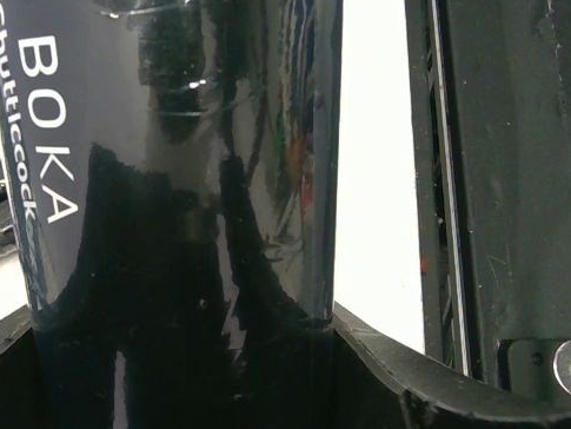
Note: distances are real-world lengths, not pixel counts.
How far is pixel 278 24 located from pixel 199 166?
0.075 feet

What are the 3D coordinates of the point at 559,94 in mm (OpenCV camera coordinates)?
(161, -70, 332)

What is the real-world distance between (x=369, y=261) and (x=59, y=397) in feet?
0.721

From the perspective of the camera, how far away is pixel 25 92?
0.234 feet

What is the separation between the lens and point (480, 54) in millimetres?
336

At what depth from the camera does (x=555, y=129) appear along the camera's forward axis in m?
0.324

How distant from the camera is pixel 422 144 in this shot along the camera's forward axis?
313 mm

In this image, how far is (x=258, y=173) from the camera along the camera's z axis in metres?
0.076

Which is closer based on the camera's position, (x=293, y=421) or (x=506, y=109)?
(x=293, y=421)

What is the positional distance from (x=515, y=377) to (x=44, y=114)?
0.267 m

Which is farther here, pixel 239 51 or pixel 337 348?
pixel 337 348

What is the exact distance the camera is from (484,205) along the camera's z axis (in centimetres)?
30.4

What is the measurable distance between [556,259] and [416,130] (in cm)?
10.3

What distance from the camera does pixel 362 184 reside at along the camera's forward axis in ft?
0.983

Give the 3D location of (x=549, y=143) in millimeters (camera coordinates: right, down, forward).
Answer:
(150, -40, 321)

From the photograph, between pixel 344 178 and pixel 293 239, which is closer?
pixel 293 239

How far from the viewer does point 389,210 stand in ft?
0.973

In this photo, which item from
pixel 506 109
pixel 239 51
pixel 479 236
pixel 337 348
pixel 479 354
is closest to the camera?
pixel 239 51

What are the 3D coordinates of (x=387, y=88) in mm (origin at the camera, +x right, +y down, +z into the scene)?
(60, -74, 321)

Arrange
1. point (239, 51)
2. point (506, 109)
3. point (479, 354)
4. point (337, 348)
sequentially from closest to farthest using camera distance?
point (239, 51) < point (337, 348) < point (479, 354) < point (506, 109)

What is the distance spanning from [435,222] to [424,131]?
0.182 ft

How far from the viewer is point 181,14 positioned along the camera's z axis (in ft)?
0.221
